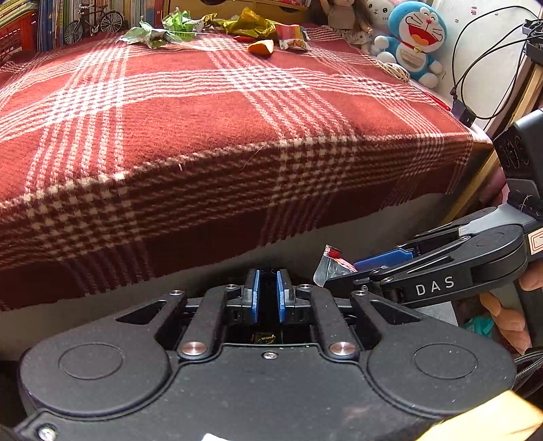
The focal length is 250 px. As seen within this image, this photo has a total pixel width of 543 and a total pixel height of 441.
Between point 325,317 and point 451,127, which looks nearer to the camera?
point 325,317

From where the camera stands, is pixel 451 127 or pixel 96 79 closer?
pixel 96 79

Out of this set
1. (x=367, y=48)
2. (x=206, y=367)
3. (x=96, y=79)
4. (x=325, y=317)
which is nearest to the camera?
(x=206, y=367)

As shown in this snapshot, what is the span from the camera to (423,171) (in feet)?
1.112

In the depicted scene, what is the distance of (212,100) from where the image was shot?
21.8cm

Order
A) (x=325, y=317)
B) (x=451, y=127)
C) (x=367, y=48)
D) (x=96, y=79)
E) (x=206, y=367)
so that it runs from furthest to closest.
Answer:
(x=367, y=48), (x=451, y=127), (x=96, y=79), (x=325, y=317), (x=206, y=367)

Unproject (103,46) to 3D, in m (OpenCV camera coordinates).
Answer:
(-0.311, -0.312, 0.318)

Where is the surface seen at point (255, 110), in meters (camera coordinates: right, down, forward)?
(-0.013, -0.094, 0.219)

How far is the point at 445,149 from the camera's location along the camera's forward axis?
1.069 ft

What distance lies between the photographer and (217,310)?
0.264ft

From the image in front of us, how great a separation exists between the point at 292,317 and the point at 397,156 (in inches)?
9.99

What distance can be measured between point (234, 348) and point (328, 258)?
15.2cm

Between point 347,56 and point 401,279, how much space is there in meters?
0.537

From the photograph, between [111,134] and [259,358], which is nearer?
[259,358]

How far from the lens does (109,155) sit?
152 millimetres

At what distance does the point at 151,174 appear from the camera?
0.522ft

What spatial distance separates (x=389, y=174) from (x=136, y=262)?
1.003ft

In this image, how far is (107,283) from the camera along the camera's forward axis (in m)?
0.213

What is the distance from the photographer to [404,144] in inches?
10.54

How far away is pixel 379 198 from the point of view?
1.112 feet

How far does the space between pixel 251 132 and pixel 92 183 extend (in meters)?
0.125

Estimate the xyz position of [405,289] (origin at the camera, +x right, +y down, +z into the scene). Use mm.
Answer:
(75, 42, 121)

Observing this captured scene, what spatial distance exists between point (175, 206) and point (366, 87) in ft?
1.093
